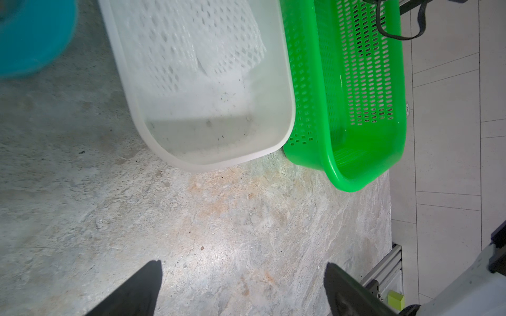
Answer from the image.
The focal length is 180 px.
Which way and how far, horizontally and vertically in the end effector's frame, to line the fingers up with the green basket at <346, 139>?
right: 0.218 m, down: 0.037 m
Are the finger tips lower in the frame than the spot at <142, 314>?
no
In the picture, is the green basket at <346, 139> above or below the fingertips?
above
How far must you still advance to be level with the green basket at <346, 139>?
approximately 0.299 m
